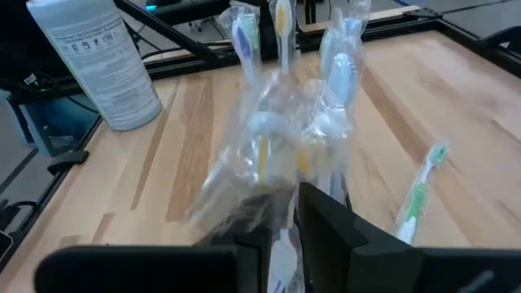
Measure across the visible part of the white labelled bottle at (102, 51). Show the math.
Physical span ≈ 10.7 cm
Endpoints: (72, 73), (129, 33)
Apparent span = sqrt((129 - 72)^2 + (73 - 33)^2) = 70 px
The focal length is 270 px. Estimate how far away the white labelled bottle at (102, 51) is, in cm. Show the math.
Depth = focal length * physical span / apparent span = 270 * 10.7 / 70 = 41.3 cm
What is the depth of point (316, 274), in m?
0.080
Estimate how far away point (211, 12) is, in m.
0.918
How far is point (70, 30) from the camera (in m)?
0.363
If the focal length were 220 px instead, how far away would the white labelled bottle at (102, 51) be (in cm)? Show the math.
Depth = focal length * physical span / apparent span = 220 * 10.7 / 70 = 33.6 cm
